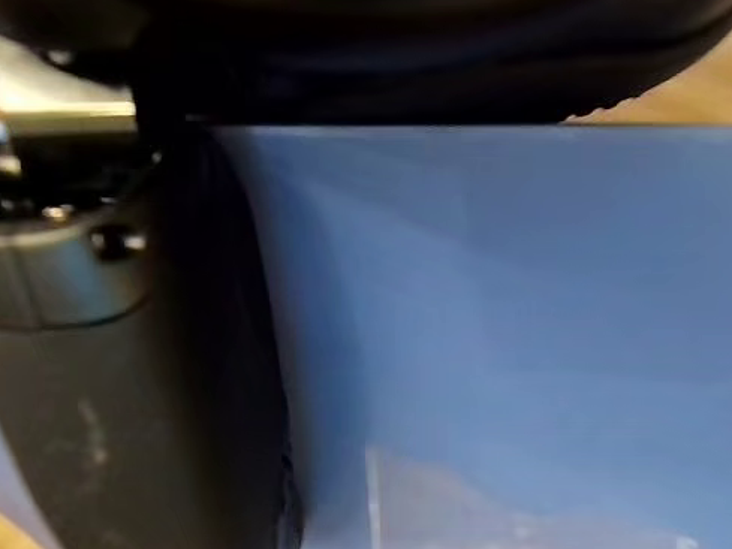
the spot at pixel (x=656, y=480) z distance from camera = 0.089 metres
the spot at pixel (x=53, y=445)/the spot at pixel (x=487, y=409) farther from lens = the spot at pixel (x=487, y=409)
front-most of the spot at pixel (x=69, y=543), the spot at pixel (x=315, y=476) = the spot at pixel (x=69, y=543)
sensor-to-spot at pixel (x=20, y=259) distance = 0.048 metres
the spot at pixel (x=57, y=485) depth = 0.061 metres
